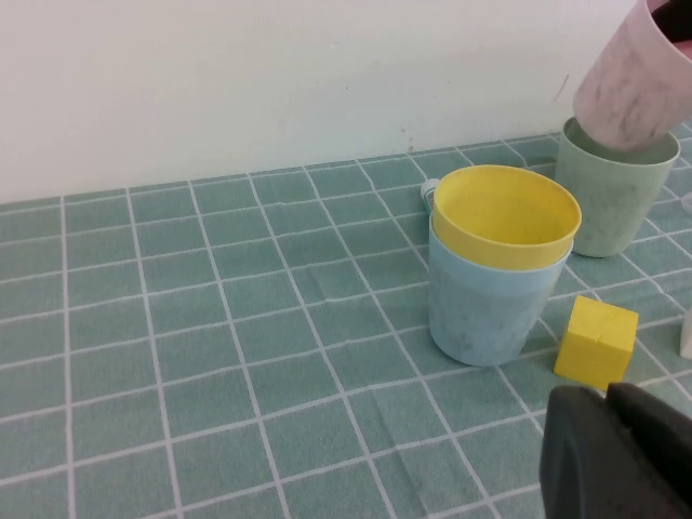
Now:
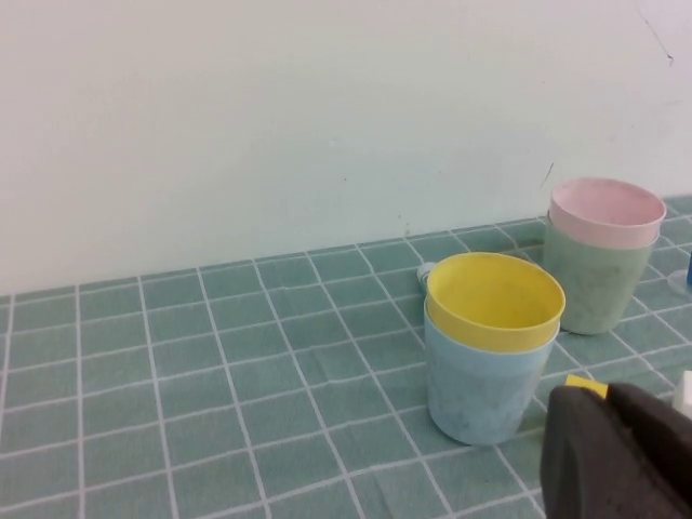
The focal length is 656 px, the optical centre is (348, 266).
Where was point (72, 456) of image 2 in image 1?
[59, 371]
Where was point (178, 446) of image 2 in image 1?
[170, 362]
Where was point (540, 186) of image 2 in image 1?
[553, 100]
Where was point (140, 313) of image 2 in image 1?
[128, 226]
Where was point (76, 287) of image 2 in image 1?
[61, 198]
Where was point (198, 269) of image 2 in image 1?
[189, 182]
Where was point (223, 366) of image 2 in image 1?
[216, 282]
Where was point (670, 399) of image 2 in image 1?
[680, 323]
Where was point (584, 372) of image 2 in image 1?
[592, 294]
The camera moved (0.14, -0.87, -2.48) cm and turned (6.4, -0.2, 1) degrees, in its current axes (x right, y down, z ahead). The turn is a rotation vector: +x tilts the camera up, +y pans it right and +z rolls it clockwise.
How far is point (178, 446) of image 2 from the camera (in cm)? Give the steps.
Same point in image 1: (170, 362)
Lens distortion: small
With the camera's turn undone = (170, 362) rotated by (-6.4, 0.2, -1) degrees = (171, 441)
Parallax in x = 171 - 178 = -7 px, too small to triangulate
Depth ≈ 41.7 cm
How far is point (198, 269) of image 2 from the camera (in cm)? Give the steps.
Same point in image 1: (189, 182)
Lens distortion: small
With the camera's turn undone = (189, 182) rotated by (-6.4, 0.2, -1) degrees = (192, 259)
Parallax in y = 259 - 269 = -10 px
Pixels from centre = 259 - 266 = -7 px
Depth = (focal length × move down - pixels from centre × move ahead) / parallax = (656 × (-0.87) - (-7) × (-2.48)) / (-10) = (-570.72 - 17.36) / (-10) = -588.08 / (-10) = 58.8 cm
